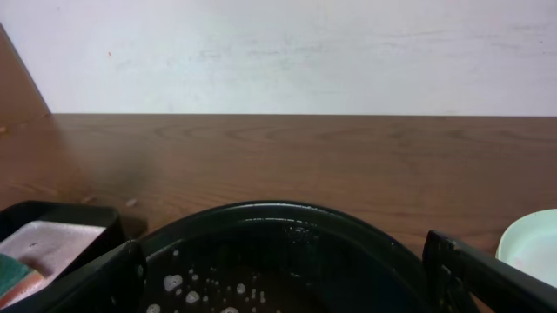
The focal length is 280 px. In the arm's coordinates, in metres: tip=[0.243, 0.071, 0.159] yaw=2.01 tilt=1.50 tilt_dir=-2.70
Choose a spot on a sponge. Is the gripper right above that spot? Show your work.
Sponge: pixel (20, 277)
Going straight down, the gripper lands: below the image
Offset right in the image ≈ -0.284 m
Offset up in the image ≈ 0.126 m
Image right, in the arm's axes = (cos(yaw), sin(yaw)) = (cos(2.01), sin(2.01)) = (-0.425, 0.905)
Image up, in the arm's axes = (-sin(yaw), cos(yaw)) = (-0.905, -0.425)
Move = offset right · image right + offset up · image up = -0.284 · (-0.425, 0.905) + 0.126 · (-0.905, -0.425) = (0.007, -0.311) m
New position = tip + move = (0.243, 0.071) + (0.007, -0.311) = (0.250, -0.240) m
Distance to move = √(0.007² + (-0.311)²) = 0.311 m
Lined up (within 0.02 m)? 0.311 ≥ 0.02, so no
